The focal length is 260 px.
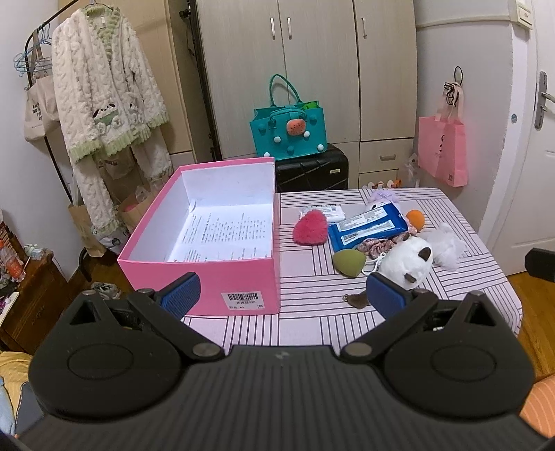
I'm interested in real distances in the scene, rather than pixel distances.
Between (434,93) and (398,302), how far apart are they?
127.6 centimetres

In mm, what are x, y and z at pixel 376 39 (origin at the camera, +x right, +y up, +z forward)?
(448, 814, 940)

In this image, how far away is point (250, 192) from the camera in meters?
0.528

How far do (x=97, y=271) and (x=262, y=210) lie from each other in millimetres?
1392

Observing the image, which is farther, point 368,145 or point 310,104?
point 368,145

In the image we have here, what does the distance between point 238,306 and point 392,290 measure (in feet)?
0.802

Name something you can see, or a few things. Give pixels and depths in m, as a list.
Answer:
- pink box (215, 277): 0.278 m
- red fluffy heart (310, 227): 0.422 m
- blue packet (367, 228): 0.405 m
- lilac plush (383, 197): 0.466 m

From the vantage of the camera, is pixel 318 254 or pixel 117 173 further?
pixel 117 173

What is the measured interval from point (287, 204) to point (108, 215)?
750mm

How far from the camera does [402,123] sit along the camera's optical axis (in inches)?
46.79

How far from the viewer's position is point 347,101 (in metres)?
1.108

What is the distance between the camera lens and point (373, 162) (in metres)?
1.302

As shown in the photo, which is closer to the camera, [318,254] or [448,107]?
[318,254]

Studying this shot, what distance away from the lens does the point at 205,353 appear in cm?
5.4

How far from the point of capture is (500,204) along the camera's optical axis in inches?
28.54

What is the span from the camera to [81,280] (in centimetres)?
118.5

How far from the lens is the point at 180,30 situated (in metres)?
0.993

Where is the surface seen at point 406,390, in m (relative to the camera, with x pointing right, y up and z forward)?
(0.025, -0.035, 0.038)
